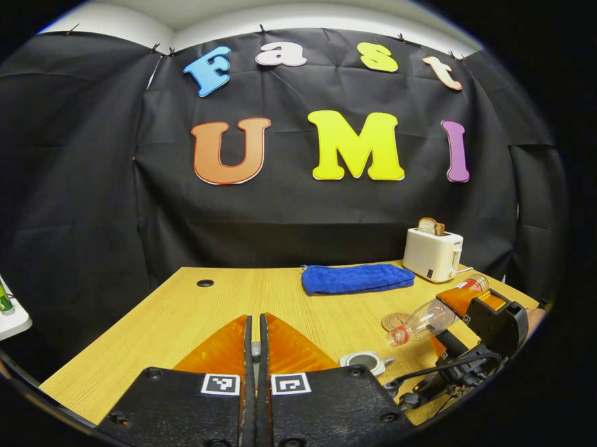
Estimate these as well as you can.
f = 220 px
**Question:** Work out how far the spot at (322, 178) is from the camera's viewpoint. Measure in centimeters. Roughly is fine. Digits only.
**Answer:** 73

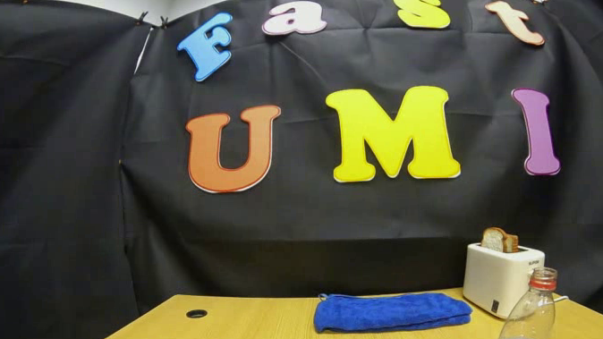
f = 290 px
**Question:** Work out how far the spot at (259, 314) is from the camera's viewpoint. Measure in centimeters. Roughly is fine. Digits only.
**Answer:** 58

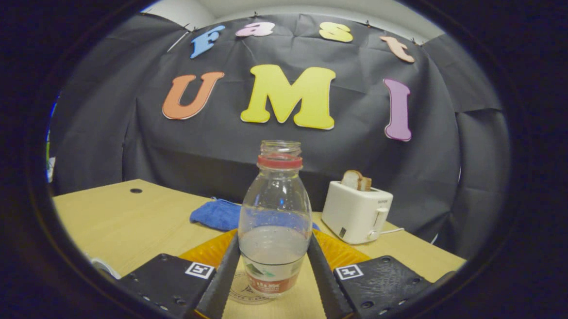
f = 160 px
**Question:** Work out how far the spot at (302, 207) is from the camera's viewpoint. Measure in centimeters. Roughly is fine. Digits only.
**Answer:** 11

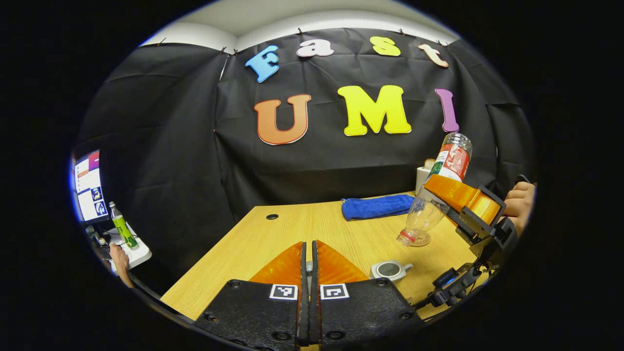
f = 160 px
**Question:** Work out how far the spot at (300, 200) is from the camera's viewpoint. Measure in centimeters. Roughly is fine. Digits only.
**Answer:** 78

